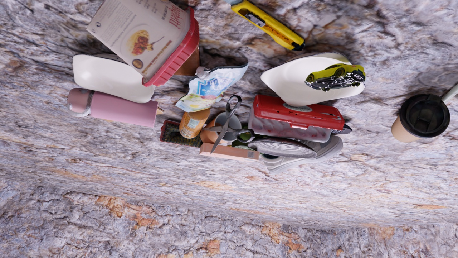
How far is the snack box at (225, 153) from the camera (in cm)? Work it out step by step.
Endpoints: (200, 148), (259, 156)
Real size ≈ 16.7 cm
Size in the image = √((259 − 200)² + (156 − 148)²) = 60 px
Focal length ≈ 330 px
Distance from the camera = focal length × real size ÷ size in the image = 330 × 16.7 ÷ 60 = 91.8 cm
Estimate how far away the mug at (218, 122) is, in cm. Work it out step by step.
Endpoints: (205, 126), (241, 126)
Real size ≈ 9.6 cm
Size in the image = 241 − 205 = 36 px
Distance from the camera = focal length × real size ÷ size in the image = 330 × 9.6 ÷ 36 = 88.0 cm
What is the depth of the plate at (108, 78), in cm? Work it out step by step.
Endpoints: (72, 63), (155, 87)
Real size ≈ 17.9 cm
Size in the image = √((155 − 72)² + (87 − 63)²) = 86 px
Distance from the camera = focal length × real size ÷ size in the image = 330 × 17.9 ÷ 86 = 68.7 cm
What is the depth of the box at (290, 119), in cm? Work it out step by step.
Endpoints: (250, 112), (343, 128)
Real size ≈ 21.5 cm
Size in the image = √((343 − 250)² + (128 − 112)²) = 94 px
Distance from the camera = focal length × real size ÷ size in the image = 330 × 21.5 ÷ 94 = 75.5 cm
